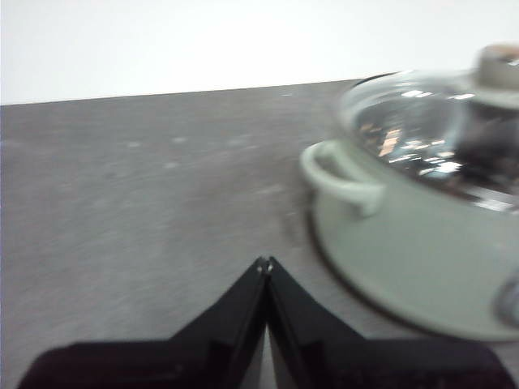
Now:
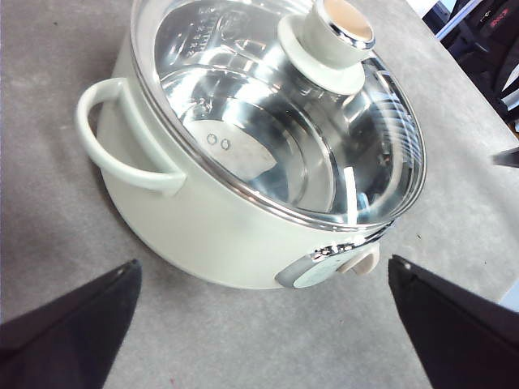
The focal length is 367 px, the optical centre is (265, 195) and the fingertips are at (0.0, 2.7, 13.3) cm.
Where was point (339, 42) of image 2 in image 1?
[516, 68]
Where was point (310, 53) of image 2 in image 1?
[493, 87]
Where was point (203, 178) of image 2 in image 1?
[402, 189]
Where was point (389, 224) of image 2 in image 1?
out of view
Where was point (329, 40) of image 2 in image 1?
[506, 70]
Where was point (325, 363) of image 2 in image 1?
out of view
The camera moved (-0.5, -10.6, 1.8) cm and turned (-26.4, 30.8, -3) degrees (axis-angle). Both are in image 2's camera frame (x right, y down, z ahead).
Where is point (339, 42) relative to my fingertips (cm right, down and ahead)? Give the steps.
In image 1: (516, 68)
Lens distortion: small
With the camera's turn undone = (516, 68) rotated by (26.4, -30.8, 3) degrees = (327, -108)
Disparity in y = -108 − 42 = -150 px
Pixels from centre = -108 − 195 = -303 px
Depth = (focal length × move down − pixels from centre × move ahead) / disparity = (367 × (-10.6) − (-303) × 1.8) / (-150) = (-3890.2 − (-545.4)) / (-150) = -3344.8 / (-150) = 22.3 cm
Right of the camera = (x − centre x) × depth / focal length = (339 − 265) × 22.3 / 367 = 4.5 cm
Down from the camera = (y − centre y) × depth / focal length = (42 − 195) × 22.3 / 367 = -9.3 cm
Offset = (right, down, depth) − fingertips = (4.5, -9.3, 22.3) − (0.0, 2.7, 13.3) = (4.5, -12.0, 9.0) cm
Would the fingertips close on that exact spot? no
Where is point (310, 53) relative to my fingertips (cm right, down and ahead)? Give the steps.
In image 1: (493, 87)
Lens distortion: small
With the camera's turn undone = (493, 87) rotated by (26.4, -30.8, 3) degrees = (304, -92)
Disparity in y = -92 − 53 = -145 px
Pixels from centre = -92 − 195 = -287 px
Depth = (focal length × move down − pixels from centre × move ahead) / disparity = (367 × (-10.6) − (-287) × 1.8) / (-145) = (-3890.2 − (-516.6)) / (-145) = -3373.6 / (-145) = 23.3 cm
Right of the camera = (x − centre x) × depth / focal length = (310 − 265) × 23.3 / 367 = 2.9 cm
Down from the camera = (y − centre y) × depth / focal length = (53 − 195) × 23.3 / 367 = -9.0 cm
Offset = (right, down, depth) − fingertips = (2.9, -9.0, 23.3) − (0.0, 2.7, 13.3) = (2.9, -11.7, 10.0) cm
Would the fingertips close on that exact spot? no
